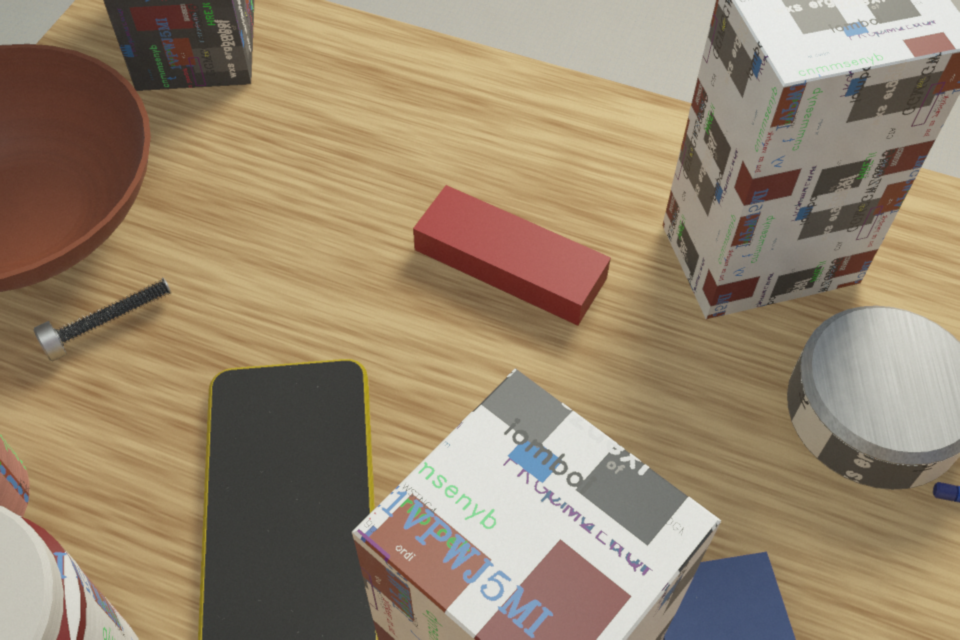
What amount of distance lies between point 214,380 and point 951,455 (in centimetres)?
34.4

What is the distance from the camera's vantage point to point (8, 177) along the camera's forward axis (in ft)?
1.97

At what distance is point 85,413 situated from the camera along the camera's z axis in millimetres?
524

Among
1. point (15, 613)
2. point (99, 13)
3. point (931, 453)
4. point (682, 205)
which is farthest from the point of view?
point (99, 13)

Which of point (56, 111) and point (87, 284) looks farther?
point (56, 111)

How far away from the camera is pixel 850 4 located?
1.454ft

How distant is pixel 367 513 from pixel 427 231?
155 millimetres

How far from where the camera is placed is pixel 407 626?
310mm

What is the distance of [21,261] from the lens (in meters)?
0.57

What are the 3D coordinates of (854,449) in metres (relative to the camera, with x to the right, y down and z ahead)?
(0.168, 0.058, 0.483)

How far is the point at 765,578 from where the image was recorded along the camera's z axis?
0.48m

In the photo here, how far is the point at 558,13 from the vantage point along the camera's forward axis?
6.222ft

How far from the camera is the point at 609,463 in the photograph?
0.950 ft

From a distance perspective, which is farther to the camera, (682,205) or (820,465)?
(682,205)

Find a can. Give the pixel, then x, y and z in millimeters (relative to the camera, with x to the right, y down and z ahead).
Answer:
(879, 397), at (182, 35, 492)

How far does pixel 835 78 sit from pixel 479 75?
27.4 cm

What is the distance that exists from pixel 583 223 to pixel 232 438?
22.1 cm

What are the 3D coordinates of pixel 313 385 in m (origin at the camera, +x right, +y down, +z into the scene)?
(-0.081, 0.032, 0.524)
